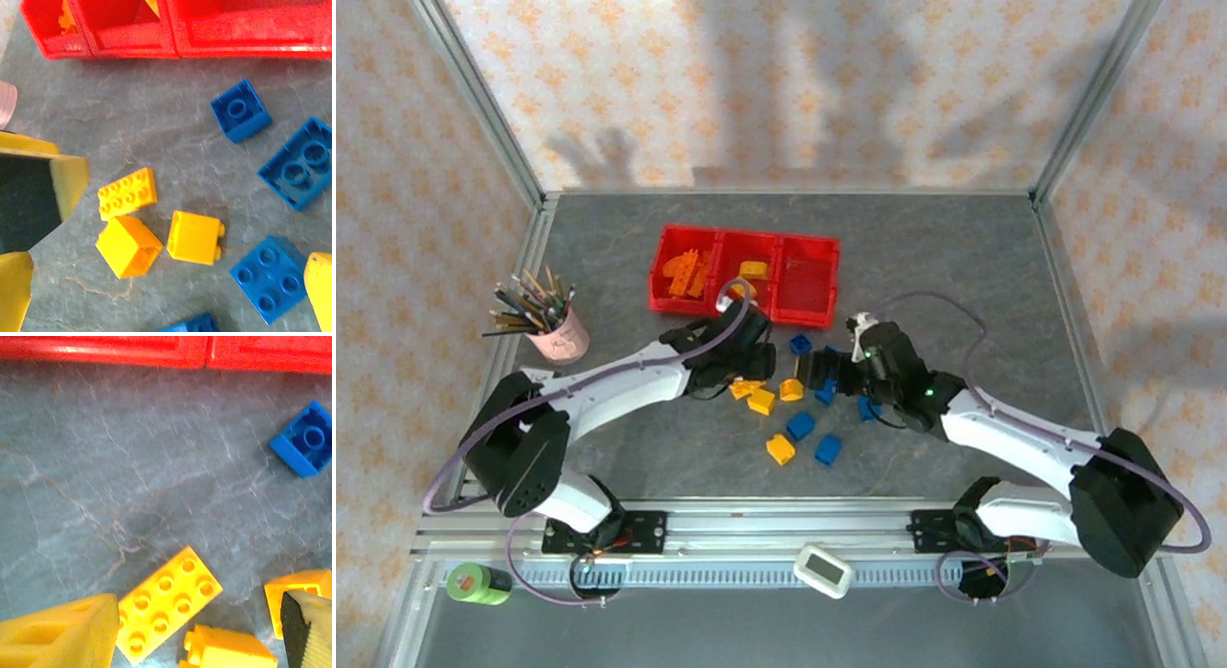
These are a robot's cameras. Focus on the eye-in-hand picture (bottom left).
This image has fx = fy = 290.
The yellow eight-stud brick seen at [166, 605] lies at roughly 0.157 m from the camera.
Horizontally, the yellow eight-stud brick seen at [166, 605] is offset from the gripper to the left.
